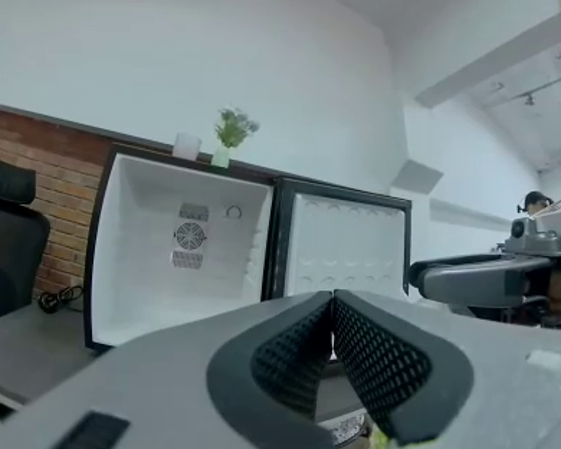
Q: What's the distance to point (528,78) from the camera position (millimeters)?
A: I'd say 1091 mm.
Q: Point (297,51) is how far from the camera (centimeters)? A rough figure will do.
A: It's 114 cm away.
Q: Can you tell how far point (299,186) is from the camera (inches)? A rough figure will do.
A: Maybe 21 in.
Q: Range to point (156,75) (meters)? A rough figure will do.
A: It's 0.92 m away.
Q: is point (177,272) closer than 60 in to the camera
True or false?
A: true
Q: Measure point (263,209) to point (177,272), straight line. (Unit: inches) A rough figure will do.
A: 14 in or so.
